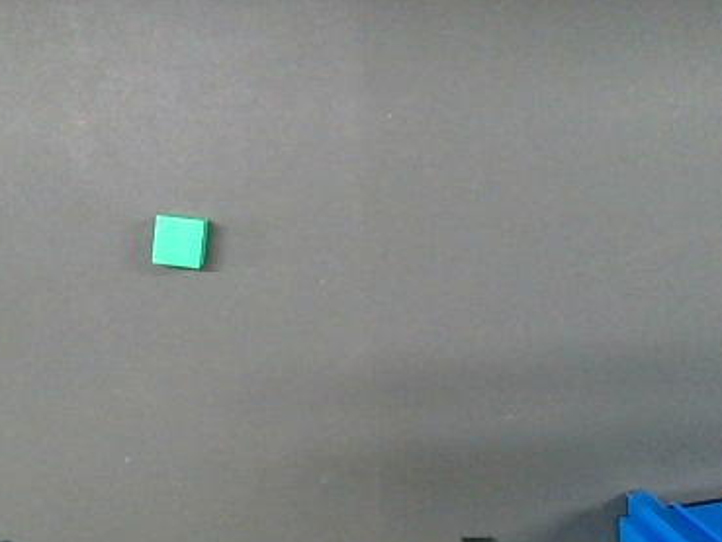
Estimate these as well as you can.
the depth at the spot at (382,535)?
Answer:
24.4 inches
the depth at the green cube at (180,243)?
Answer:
21.9 inches
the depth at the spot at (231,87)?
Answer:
22.4 inches
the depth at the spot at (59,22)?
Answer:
21.7 inches
